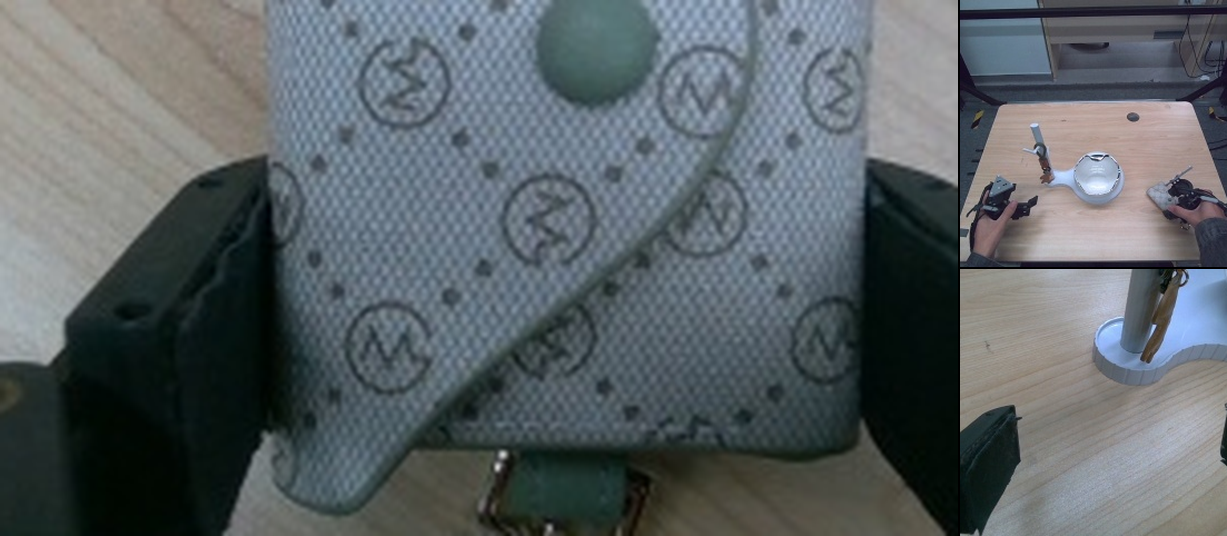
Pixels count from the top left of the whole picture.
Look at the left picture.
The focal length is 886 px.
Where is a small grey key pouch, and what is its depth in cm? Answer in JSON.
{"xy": [570, 54], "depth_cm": 7.3}
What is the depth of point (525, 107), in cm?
7.5
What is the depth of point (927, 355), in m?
0.07
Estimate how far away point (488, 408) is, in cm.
7.9
